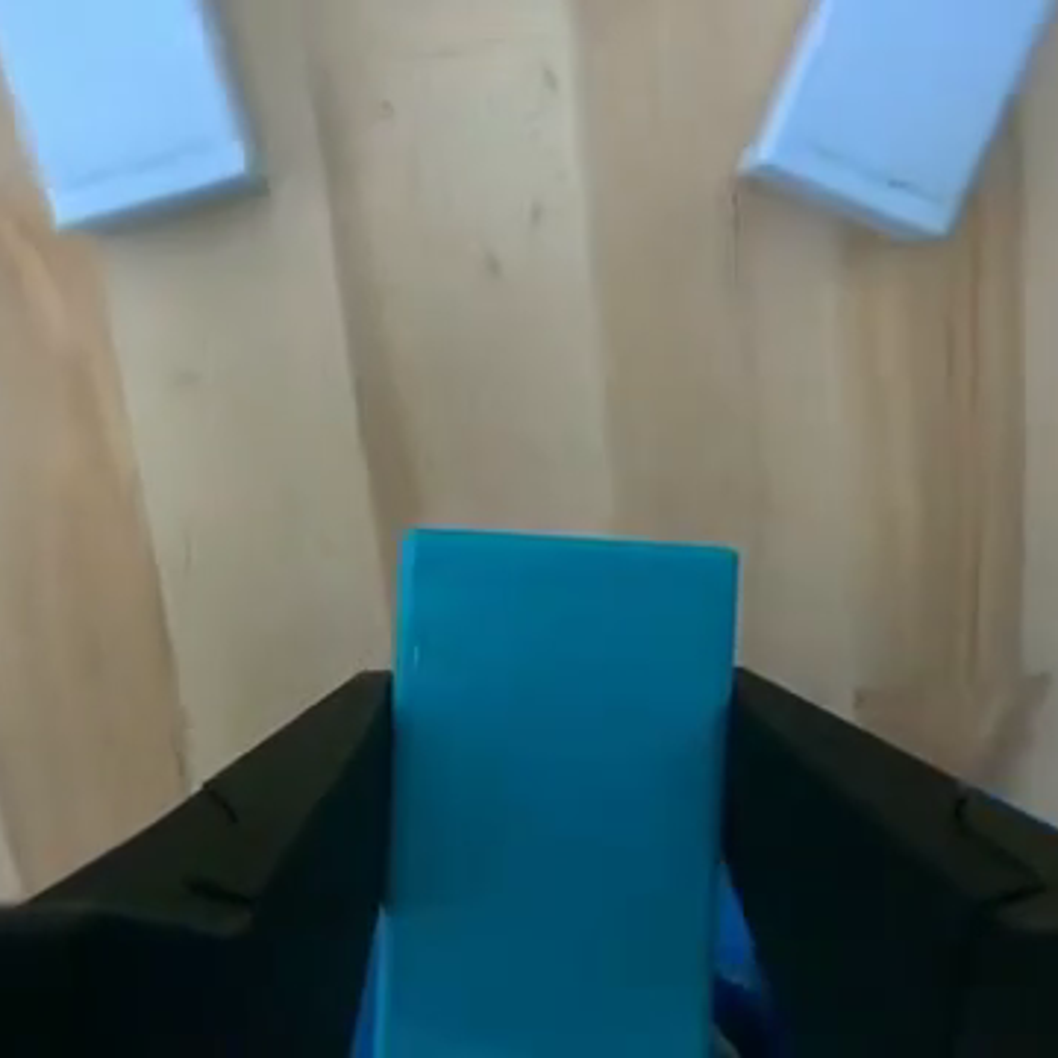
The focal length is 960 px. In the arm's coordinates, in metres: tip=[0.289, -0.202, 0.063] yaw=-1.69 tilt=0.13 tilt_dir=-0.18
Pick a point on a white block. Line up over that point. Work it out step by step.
White block: at (119, 74)
Spot straight below the gripper: (557, 704)
Gap right in the image ≈ -0.065 m
Gap up in the image ≈ 0.083 m
Image right, in the arm's axes = (cos(yaw), sin(yaw)) = (cos(-1.69), sin(-1.69)) = (-0.119, -0.993)
Image up, in the arm's axes = (-sin(yaw), cos(yaw)) = (0.993, -0.119)
Move = gap right * image right + gap up * image up = -0.065 * (-0.119, -0.993) + 0.083 * (0.993, -0.119) = (0.090, 0.055) m
Goal = tip + move = (0.289, -0.202) + (0.090, 0.055) = (0.379, -0.147) m
Distance to move = sqrt(0.090^2 + 0.055^2) = 0.105 m
Already lined up (within 0.02 m)? 0.105 >= 0.02, so no
